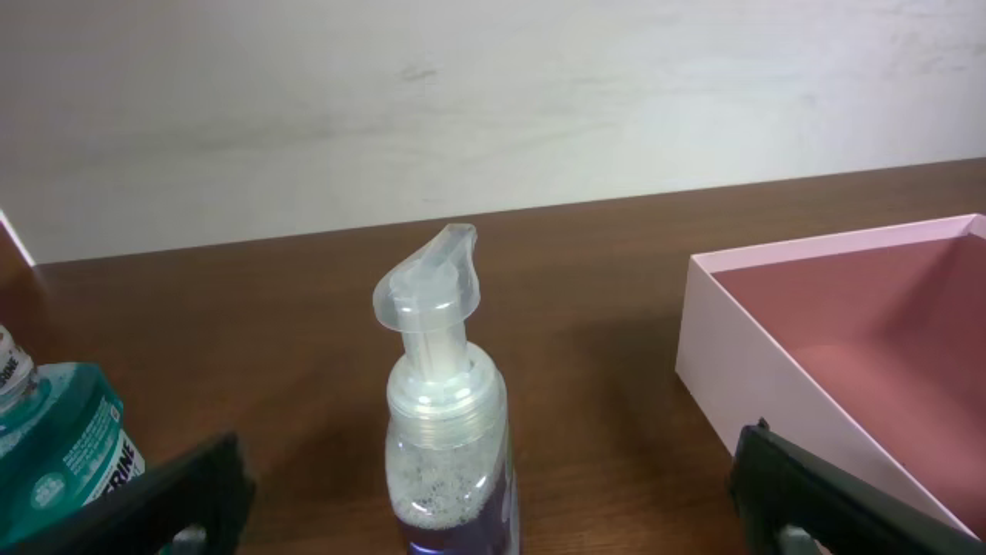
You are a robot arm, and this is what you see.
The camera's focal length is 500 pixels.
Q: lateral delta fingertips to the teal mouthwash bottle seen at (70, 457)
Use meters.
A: 0.151 to the left
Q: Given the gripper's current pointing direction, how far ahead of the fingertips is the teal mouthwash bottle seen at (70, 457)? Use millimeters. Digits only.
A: 60
